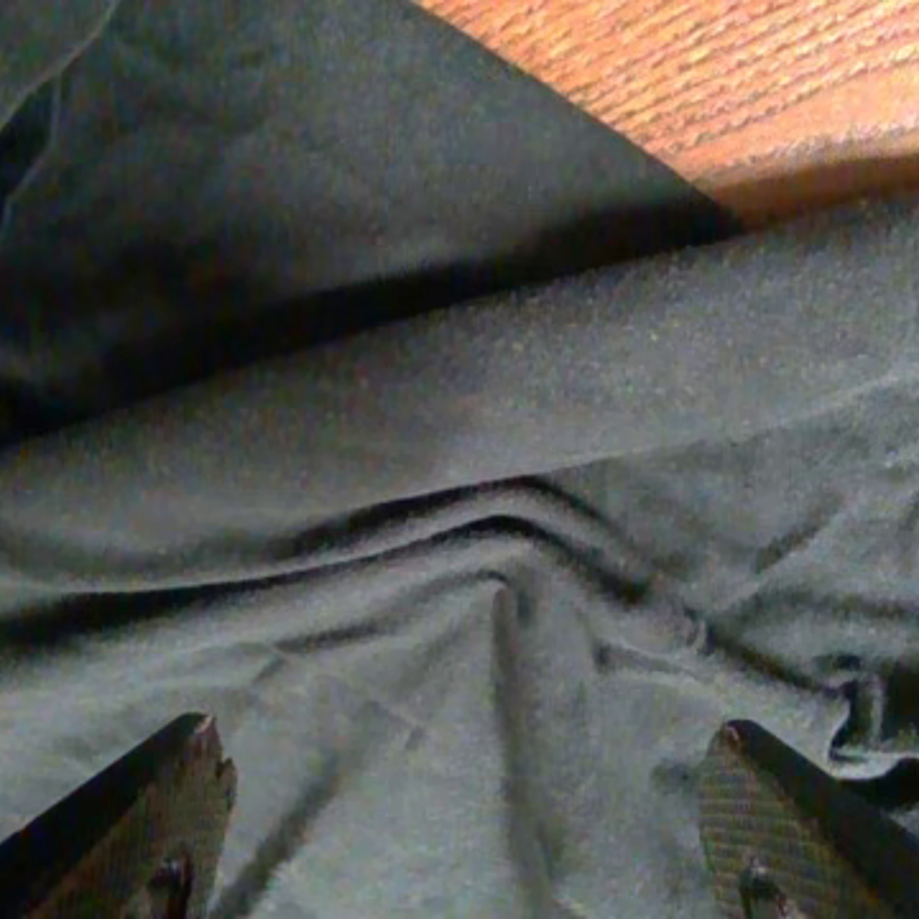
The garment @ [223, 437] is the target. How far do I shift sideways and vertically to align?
Left 4.8 cm / up 0.6 cm.
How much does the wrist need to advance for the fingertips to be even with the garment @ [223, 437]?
7.9 cm.
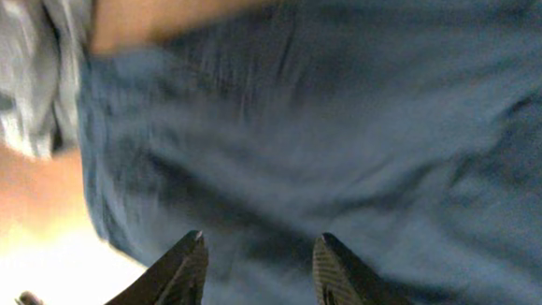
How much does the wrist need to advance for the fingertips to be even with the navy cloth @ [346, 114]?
13.2 cm.
